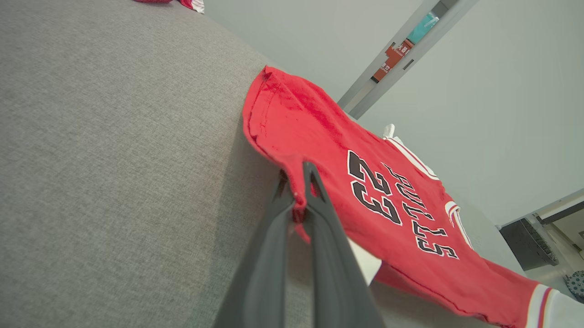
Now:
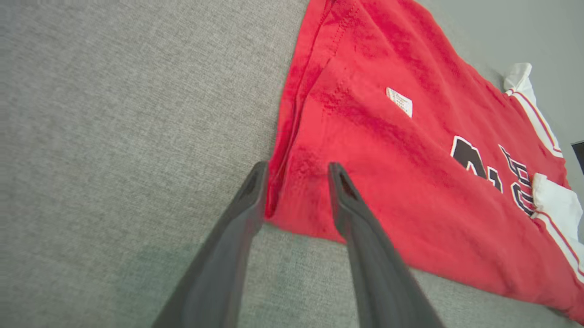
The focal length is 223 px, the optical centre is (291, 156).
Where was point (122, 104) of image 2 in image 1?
[94, 203]
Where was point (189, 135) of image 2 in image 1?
[143, 229]
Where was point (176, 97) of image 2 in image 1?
[138, 198]
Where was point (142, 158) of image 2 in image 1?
[99, 247]
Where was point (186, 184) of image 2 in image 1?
[132, 270]
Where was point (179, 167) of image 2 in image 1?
[130, 255]
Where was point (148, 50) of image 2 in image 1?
[124, 164]
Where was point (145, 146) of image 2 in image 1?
[105, 237]
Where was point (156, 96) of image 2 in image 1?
[122, 198]
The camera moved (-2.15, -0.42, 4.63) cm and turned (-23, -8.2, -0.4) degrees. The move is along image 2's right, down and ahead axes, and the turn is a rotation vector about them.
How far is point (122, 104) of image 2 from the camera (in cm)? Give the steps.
Match in image 1: (94, 203)
Lens distortion: too large to triangulate
Estimated depth ~ 10.2 cm
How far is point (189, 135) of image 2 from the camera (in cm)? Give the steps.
Match in image 1: (143, 229)
Lens distortion: small
With the camera's turn undone = (143, 229) rotated by (23, 8.2, 0.4) degrees = (190, 134)
Disparity in x = 190 - 189 = 1 px, too small to triangulate
Estimated depth ~ 11.0 cm
